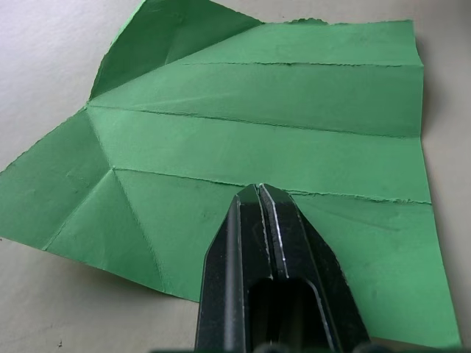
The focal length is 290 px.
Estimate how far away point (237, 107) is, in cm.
12.9
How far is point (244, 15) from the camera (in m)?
0.154
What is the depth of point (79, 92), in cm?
13.8
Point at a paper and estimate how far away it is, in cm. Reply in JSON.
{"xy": [215, 101], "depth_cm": 13.1}
